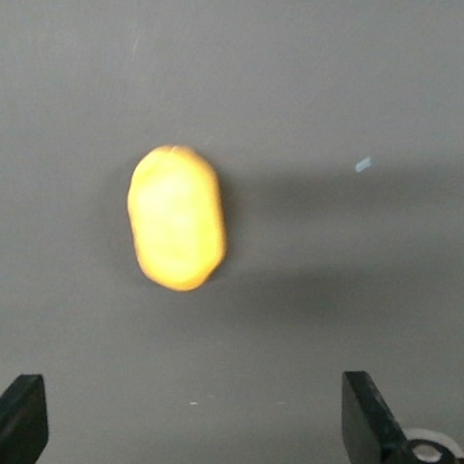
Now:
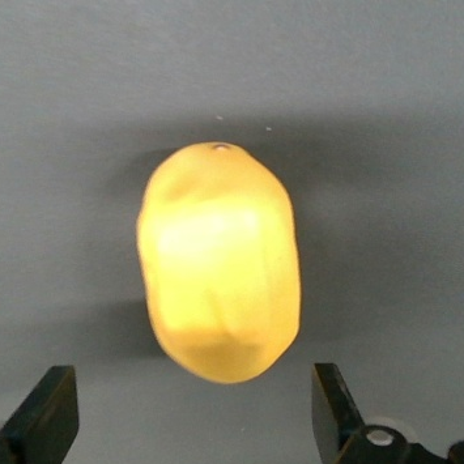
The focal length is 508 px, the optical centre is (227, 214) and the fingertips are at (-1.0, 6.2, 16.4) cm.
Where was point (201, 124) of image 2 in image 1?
[168, 137]
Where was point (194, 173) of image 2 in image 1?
[158, 161]
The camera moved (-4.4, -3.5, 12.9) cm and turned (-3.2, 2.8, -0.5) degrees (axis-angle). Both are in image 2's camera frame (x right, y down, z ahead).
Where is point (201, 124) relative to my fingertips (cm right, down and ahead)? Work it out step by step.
Same point in image 1: (168, 137)
Lens distortion: small
Corrected for the turn = (168, 137) rotated by (3.2, -2.8, 0.5) degrees = (143, 106)
Disparity in x = 143 - 201 = -58 px
Pixels from centre = 143 - 227 = -84 px
Depth = (focal length · move right - pixels from centre · move ahead) / disparity = (508 · (-4.4) - (-84) · 12.9) / (-58) = (-2235.2 - (-1083.6)) / (-58) = -1151.6 / (-58) = 19.9 cm
Right of the camera = (x - centre x) · depth / focal length = (201 - 227) · 19.9 / 508 = -1.0 cm
Down from the camera = (y - centre y) · depth / focal length = (124 - 214) · 19.9 / 508 = -3.5 cm
From the fingertips = (right, down, depth) - fingertips = (-1.0, -3.5, 19.9) - (-1.0, 6.2, 16.4) = (0.0, -9.7, 3.5) cm
Between the fingers? no
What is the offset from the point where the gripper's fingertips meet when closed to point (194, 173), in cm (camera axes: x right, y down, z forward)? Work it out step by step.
Same point in image 1: (158, 161)
Lens distortion: small
Corrected for the turn = (158, 161) rotated by (3.2, -2.8, 0.5) degrees = (133, 131)
Disparity in x = 133 - 194 = -61 px
Pixels from centre = 133 - 227 = -94 px
Depth = (focal length · move right - pixels from centre · move ahead) / disparity = (508 · (-4.4) - (-94) · 12.9) / (-61) = (-2235.2 - (-1212.6)) / (-61) = -1022.6 / (-61) = 16.8 cm
Right of the camera = (x - centre x) · depth / focal length = (194 - 227) · 16.8 / 508 = -1.1 cm
Down from the camera = (y - centre y) · depth / focal length = (173 - 214) · 16.8 / 508 = -1.4 cm
From the fingertips = (right, down, depth) - fingertips = (-1.1, -1.4, 16.8) - (-1.0, 6.2, 16.4) = (-0.1, -7.6, 0.4) cm
Between the fingers? no
